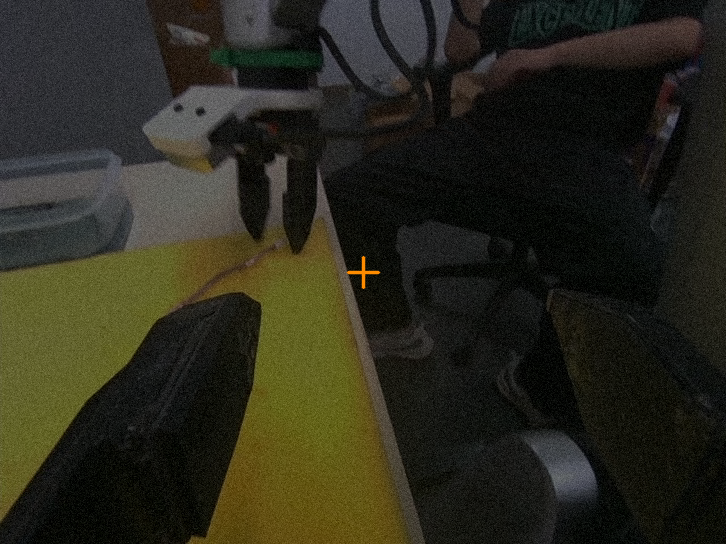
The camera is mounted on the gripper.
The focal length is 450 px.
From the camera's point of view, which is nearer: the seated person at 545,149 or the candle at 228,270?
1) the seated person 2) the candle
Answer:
2
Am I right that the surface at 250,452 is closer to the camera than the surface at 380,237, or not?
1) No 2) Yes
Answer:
2
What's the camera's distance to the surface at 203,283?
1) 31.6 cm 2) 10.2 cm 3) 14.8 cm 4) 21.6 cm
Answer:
1
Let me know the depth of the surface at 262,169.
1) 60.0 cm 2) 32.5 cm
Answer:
2
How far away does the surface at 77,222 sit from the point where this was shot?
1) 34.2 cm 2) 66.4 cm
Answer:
1
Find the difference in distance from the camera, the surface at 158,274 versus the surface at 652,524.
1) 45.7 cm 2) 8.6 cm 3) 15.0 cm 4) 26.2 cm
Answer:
4
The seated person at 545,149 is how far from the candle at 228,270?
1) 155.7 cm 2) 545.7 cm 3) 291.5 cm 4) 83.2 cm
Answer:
4
